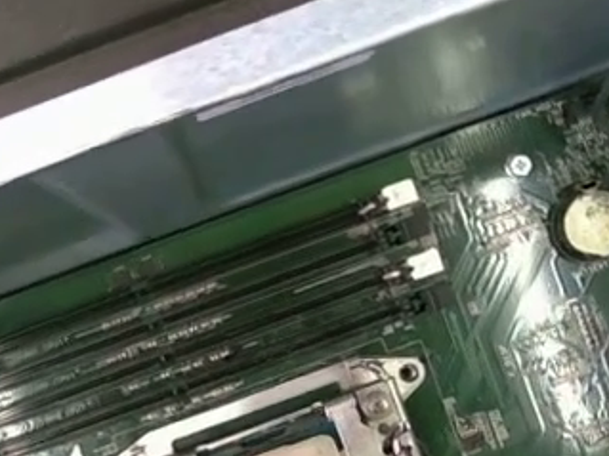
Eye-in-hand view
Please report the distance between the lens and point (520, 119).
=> 23.6 centimeters.
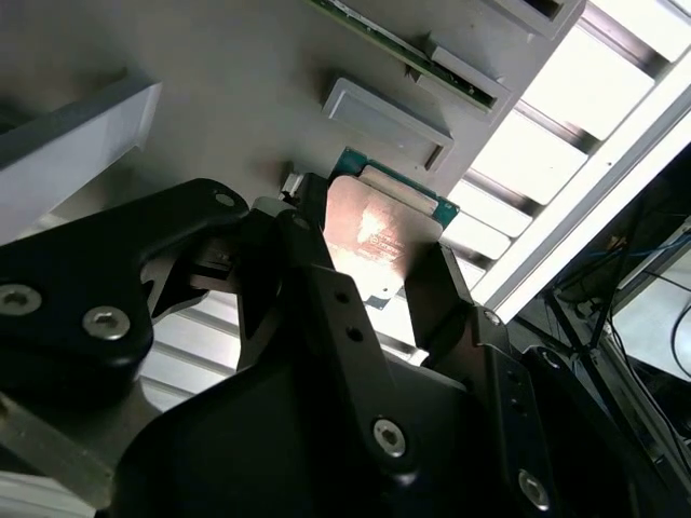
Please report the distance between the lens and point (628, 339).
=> 123.5 centimeters.
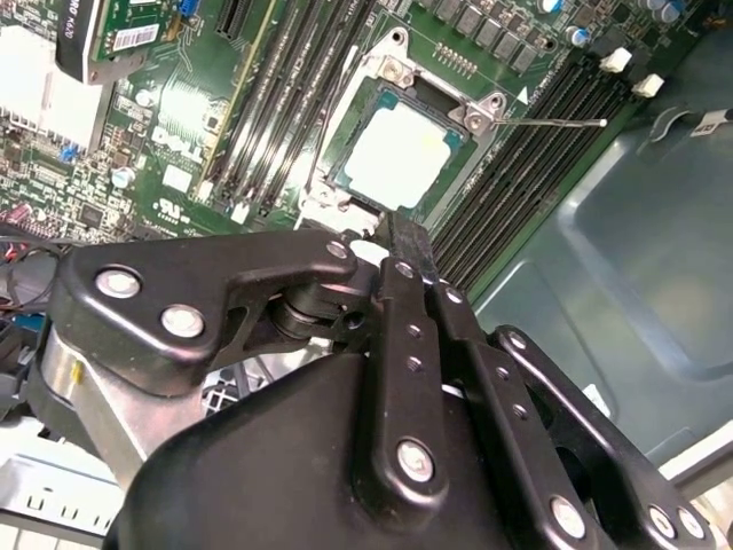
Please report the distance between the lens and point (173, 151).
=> 23.3 centimeters.
